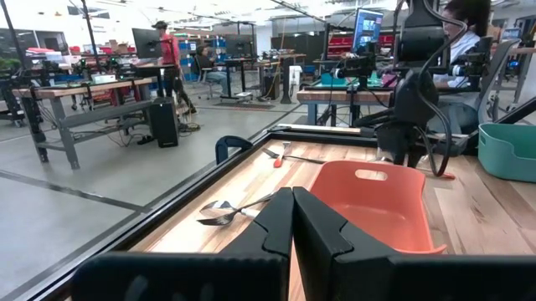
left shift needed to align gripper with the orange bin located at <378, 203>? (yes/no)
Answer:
No.
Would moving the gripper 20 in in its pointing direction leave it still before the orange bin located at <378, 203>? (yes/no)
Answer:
No.
